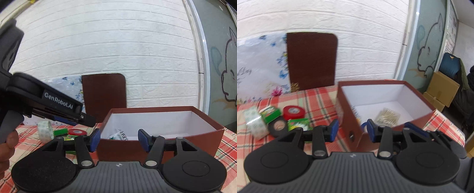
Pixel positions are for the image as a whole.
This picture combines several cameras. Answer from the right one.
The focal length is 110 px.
Identify whichever of the plaid cloth at (319, 98) and the brown box at (349, 112) lies farther from the camera.
Answer:
The plaid cloth lies farther out.
What's the distance from my viewpoint to the point at (372, 15)?
Answer:
Approximately 16.3 in.
Of the point at (330, 45) and the point at (367, 55), which has the smaller depth?
Answer:
It's the point at (330, 45).
